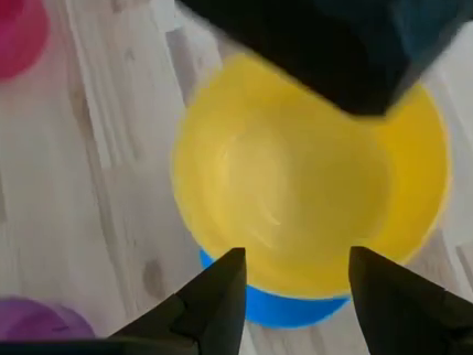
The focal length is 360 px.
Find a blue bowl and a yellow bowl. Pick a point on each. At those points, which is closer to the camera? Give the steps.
Blue bowl: pixel (276, 312), depth ≈ 25.5 cm
Yellow bowl: pixel (304, 181), depth ≈ 18.7 cm
Compare the depths: 18.7 < 25.5
Answer: yellow bowl
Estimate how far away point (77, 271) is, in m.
0.307
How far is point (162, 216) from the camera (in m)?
0.309
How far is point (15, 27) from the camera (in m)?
0.315
